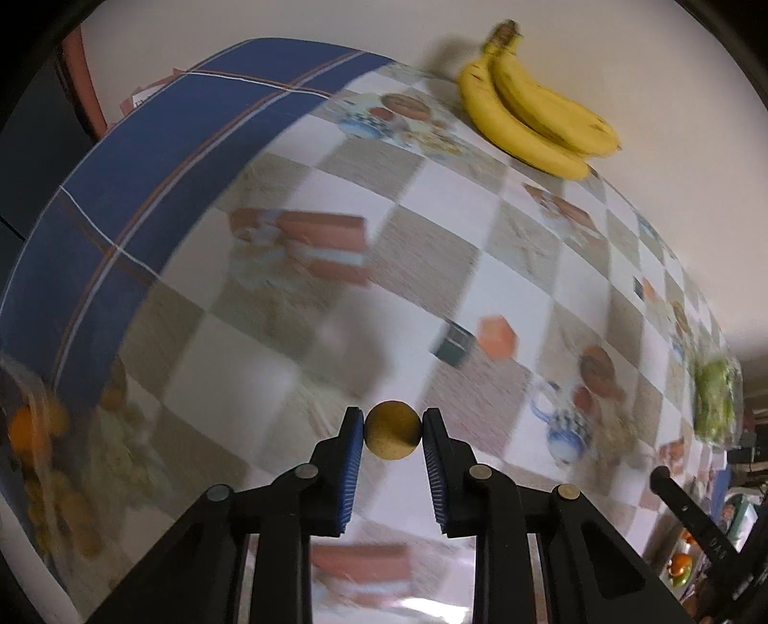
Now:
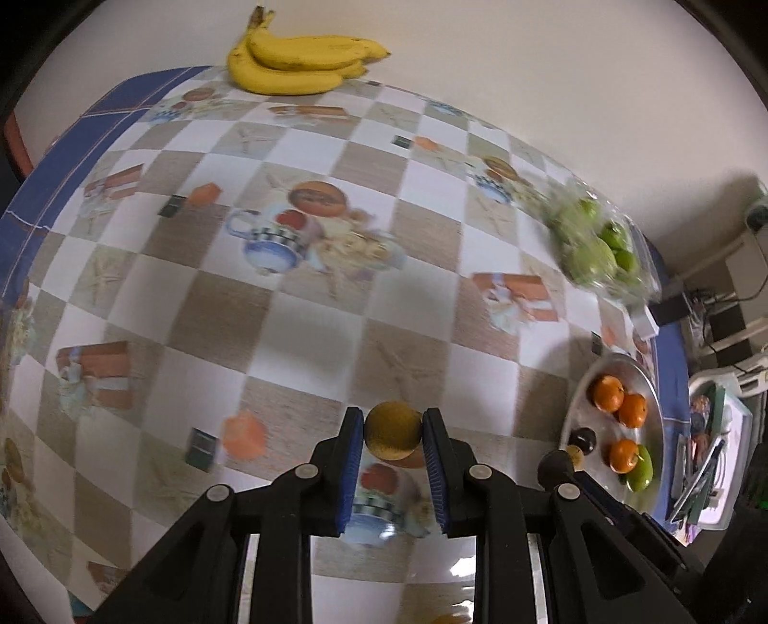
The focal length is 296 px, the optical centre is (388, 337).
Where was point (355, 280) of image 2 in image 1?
[611, 465]
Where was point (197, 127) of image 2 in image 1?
[440, 181]
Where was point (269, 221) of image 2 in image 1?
[568, 402]
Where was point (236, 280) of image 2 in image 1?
[539, 474]
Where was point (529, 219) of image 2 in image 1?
[689, 379]
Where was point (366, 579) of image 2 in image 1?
out of view
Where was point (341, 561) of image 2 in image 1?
out of view
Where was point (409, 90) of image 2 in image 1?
[621, 192]
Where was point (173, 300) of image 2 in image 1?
hidden
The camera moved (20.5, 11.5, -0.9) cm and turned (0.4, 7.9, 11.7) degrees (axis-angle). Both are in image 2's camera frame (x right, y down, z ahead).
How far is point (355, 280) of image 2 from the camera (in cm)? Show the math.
Same point in image 1: (611, 465)
Lens distortion: too large to triangulate
Depth ≈ 21.3 cm
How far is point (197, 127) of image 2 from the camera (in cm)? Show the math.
Same point in image 1: (440, 181)
Lens distortion: too large to triangulate
Depth ≈ 21.6 cm
